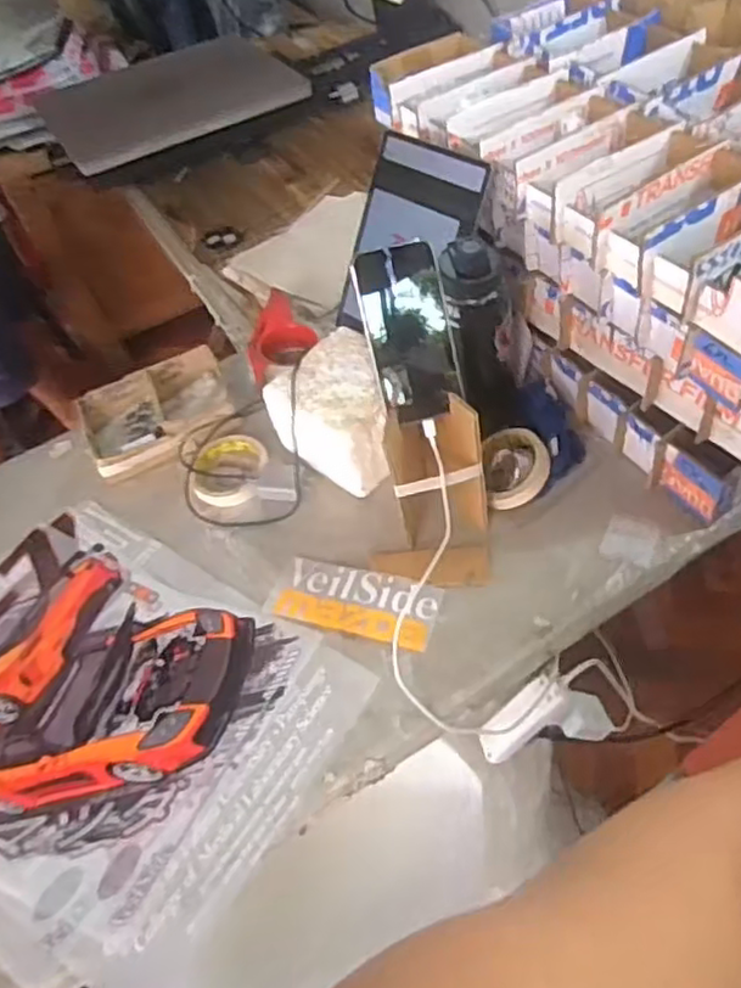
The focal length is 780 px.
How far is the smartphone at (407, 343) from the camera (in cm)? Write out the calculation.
Edges: (386, 248), (432, 420)
Physical span across the view ≈ 16.9 cm
Span in pixels = sqrt((432 - 386)^2 + (420 - 248)^2) = 178 px
Depth = focal length * physical span / span in pixels = 780 * 16.9 / 178 = 74.1 cm
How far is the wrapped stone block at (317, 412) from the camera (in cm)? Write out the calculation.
Edges: (348, 328), (349, 495)
Physical span across the view ≈ 20.1 cm
Span in pixels = sqrt((349 - 348)^2 + (495 - 328)^2) = 167 px
Depth = focal length * physical span / span in pixels = 780 * 20.1 / 167 = 93.9 cm
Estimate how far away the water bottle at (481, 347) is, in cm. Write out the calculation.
Edges: (462, 236), (501, 431)
Physical span across the view ≈ 21.8 cm
Span in pixels = sqrt((501 - 462)^2 + (431 - 236)^2) = 199 px
Depth = focal length * physical span / span in pixels = 780 * 21.8 / 199 = 85.4 cm
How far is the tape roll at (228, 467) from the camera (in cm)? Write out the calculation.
Edges: (191, 465), (266, 465)
Physical span across the view ≈ 9.1 cm
Span in pixels = 266 - 191 = 75 px
Depth = focal length * physical span / span in pixels = 780 * 9.1 / 75 = 94.6 cm
